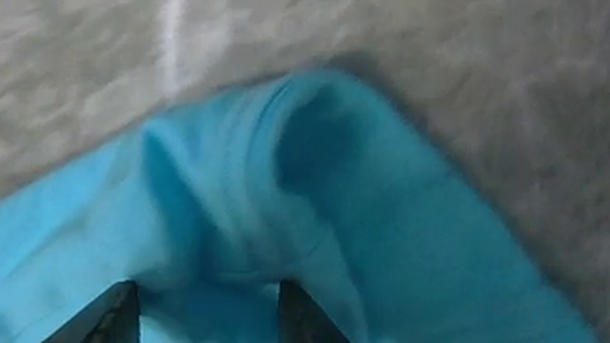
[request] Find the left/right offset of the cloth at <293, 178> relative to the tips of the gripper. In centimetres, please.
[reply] right: 1.7
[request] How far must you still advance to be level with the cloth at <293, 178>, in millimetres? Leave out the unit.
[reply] 10
